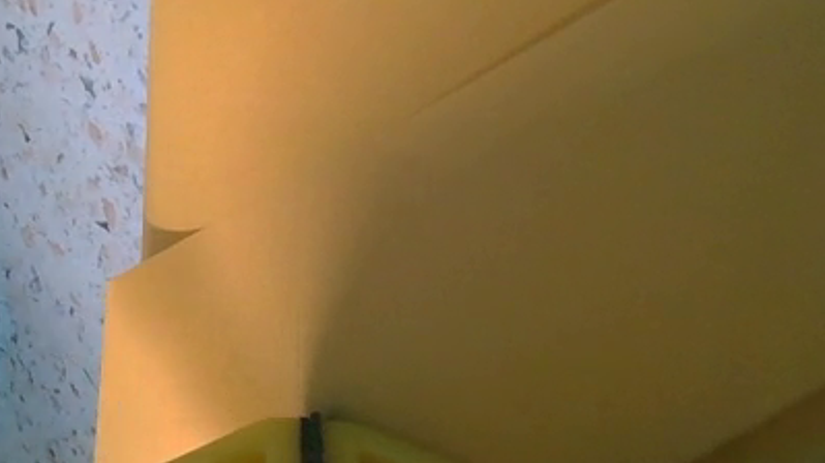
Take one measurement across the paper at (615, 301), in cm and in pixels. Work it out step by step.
Real size ≈ 3.3 cm
Endpoints: (487, 75), (701, 453)
Size in the image = sqrt((701 - 487)^2 + (453 - 75)^2) = 434 px
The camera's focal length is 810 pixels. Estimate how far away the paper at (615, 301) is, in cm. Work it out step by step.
Depth = focal length * real size / size in the image = 810 * 3.3 / 434 = 6.2 cm
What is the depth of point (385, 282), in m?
0.08
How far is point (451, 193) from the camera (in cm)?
7.0
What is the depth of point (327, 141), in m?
0.08
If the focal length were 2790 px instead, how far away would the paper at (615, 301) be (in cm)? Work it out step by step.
Depth = focal length * real size / size in the image = 2790 * 3.3 / 434 = 21.2 cm
